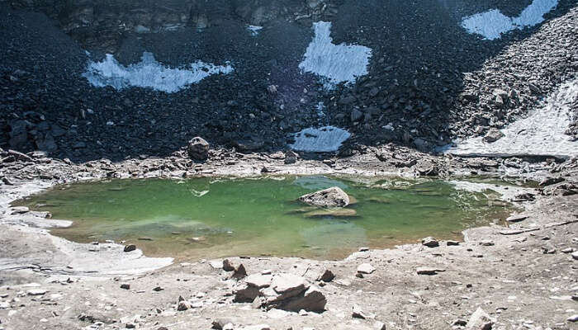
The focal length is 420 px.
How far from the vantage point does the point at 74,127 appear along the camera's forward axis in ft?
87.0

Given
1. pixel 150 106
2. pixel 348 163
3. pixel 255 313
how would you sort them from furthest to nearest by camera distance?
1. pixel 150 106
2. pixel 348 163
3. pixel 255 313

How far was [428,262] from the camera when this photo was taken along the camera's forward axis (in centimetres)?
912

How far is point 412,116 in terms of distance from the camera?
28031 millimetres

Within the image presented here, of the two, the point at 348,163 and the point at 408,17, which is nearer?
the point at 348,163

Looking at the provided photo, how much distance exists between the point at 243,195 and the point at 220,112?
1322 cm

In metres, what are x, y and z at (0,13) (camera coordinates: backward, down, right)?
(-33.88, -12.10, -23.04)

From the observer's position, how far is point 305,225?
13.5 m

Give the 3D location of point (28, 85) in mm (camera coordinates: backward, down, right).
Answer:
(-28375, -5329, -17422)

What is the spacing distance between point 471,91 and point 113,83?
2640cm

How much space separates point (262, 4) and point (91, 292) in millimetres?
38327

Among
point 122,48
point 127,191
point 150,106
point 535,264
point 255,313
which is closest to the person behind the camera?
point 255,313

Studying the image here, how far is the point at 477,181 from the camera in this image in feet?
67.0

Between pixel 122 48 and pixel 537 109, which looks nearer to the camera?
pixel 537 109

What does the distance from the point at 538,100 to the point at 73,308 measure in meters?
30.5

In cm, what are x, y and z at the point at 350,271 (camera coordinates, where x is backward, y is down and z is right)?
(-866, 218, 126)

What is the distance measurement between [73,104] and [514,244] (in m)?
27.5

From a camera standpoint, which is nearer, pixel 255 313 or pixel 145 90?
pixel 255 313

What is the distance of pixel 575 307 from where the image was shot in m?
6.02

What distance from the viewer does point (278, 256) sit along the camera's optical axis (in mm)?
10344

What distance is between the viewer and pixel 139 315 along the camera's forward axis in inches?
259

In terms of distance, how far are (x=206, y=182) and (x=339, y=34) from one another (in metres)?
23.1

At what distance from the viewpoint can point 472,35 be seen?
36438 mm
